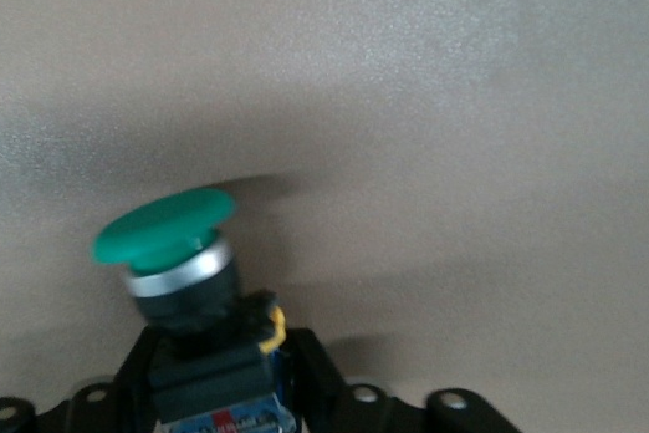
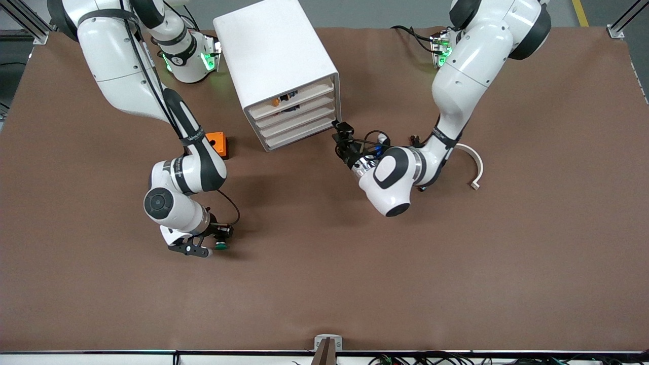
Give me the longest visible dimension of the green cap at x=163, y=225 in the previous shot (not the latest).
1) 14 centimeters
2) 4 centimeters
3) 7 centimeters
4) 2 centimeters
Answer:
2
